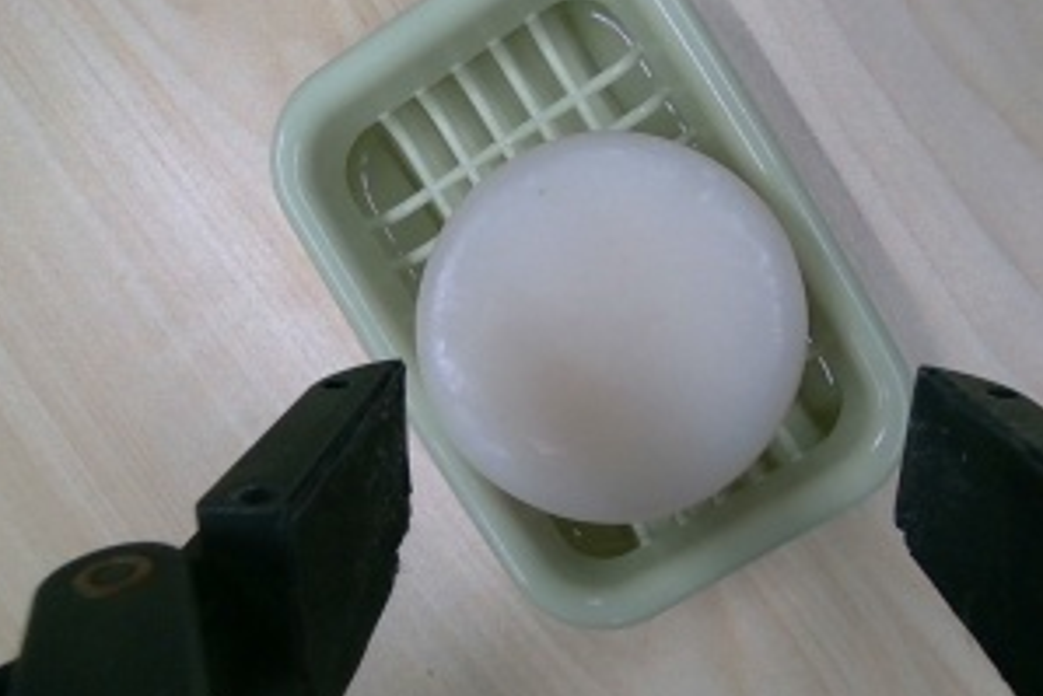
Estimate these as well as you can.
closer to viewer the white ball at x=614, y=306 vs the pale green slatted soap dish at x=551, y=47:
white ball
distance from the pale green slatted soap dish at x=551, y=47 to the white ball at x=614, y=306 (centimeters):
6
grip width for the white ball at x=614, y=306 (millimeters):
63
